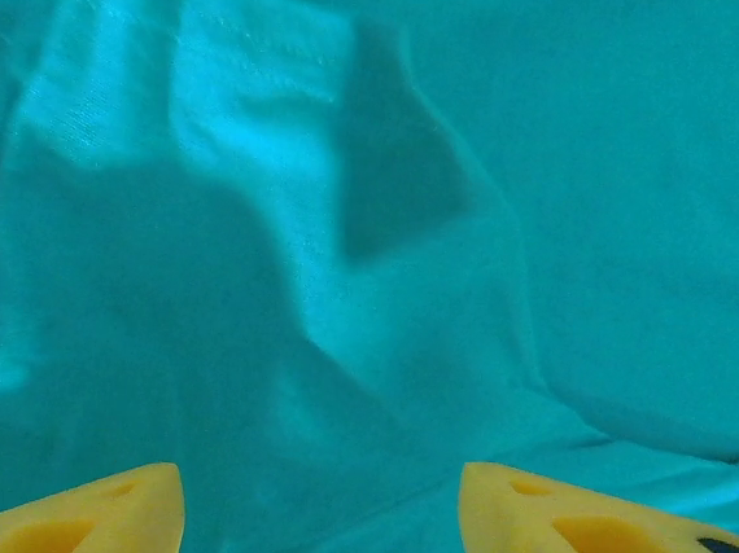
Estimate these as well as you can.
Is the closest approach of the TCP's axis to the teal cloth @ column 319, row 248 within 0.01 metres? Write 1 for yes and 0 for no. 0
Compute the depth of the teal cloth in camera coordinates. roughly 0.134 metres
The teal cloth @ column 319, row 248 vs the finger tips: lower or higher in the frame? higher
